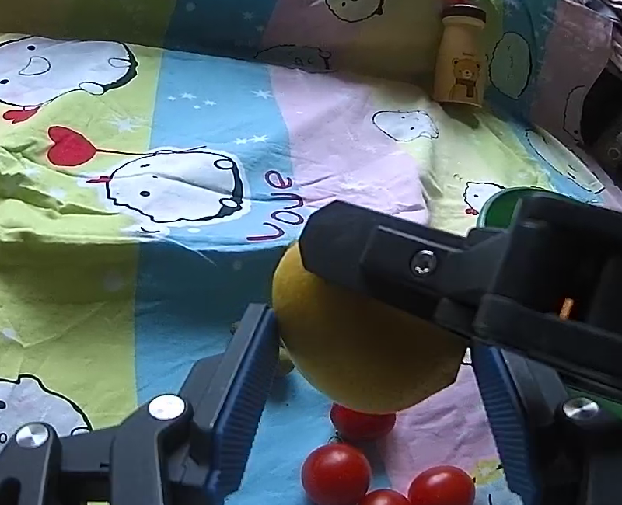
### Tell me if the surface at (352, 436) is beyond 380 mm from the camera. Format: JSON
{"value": false}

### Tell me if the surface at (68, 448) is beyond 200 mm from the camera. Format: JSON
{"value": false}

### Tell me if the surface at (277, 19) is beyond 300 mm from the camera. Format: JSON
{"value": true}

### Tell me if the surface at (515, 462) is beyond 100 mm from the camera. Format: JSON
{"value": false}

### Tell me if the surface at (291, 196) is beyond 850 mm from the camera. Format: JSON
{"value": false}

